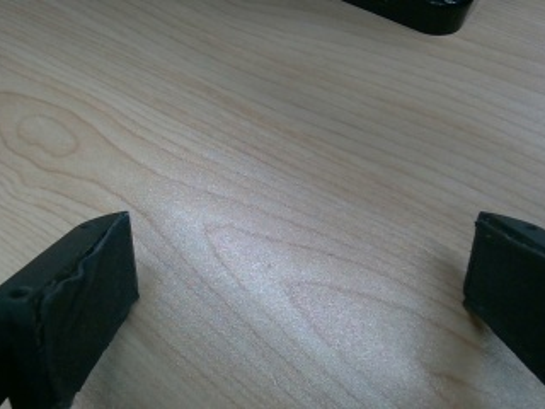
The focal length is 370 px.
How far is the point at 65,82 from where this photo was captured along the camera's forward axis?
133 millimetres

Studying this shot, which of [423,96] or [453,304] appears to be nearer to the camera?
[453,304]

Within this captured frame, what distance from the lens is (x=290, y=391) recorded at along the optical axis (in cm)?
8.7

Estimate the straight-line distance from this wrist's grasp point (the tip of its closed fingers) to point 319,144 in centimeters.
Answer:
2.8

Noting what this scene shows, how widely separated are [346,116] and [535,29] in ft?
0.299

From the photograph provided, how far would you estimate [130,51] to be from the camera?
0.460ft

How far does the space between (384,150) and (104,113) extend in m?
0.095

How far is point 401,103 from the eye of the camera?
0.421 ft

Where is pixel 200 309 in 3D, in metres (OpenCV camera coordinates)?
(-0.019, 0.027, 0.095)

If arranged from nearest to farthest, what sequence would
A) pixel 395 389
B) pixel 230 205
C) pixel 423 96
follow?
pixel 395 389 < pixel 230 205 < pixel 423 96

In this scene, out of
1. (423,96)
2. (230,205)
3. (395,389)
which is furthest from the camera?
(423,96)

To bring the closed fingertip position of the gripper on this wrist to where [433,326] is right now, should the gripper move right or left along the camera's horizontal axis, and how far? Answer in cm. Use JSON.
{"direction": "right", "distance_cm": 3.3}

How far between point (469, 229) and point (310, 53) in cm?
8.4

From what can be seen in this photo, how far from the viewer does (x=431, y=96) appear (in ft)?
0.425

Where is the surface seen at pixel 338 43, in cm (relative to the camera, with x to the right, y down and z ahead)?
(2.5, -6.2, 14.2)

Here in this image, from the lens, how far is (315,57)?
0.455 feet

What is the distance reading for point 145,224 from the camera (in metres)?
0.107

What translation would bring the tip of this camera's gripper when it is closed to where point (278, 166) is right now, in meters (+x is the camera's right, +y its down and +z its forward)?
(-0.006, -0.018, 0.004)

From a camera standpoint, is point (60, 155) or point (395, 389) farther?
point (60, 155)

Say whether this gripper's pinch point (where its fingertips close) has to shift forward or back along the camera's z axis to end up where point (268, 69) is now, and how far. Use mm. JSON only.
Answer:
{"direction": "forward", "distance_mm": 23}

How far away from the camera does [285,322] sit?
0.094m

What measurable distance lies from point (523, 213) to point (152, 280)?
0.353ft

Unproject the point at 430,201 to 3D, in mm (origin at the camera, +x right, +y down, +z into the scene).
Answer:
(47, -1, 110)

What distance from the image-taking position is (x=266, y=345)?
0.092 meters

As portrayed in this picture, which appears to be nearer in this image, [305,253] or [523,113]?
[305,253]

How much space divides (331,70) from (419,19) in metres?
0.042

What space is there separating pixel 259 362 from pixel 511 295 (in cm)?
5.7
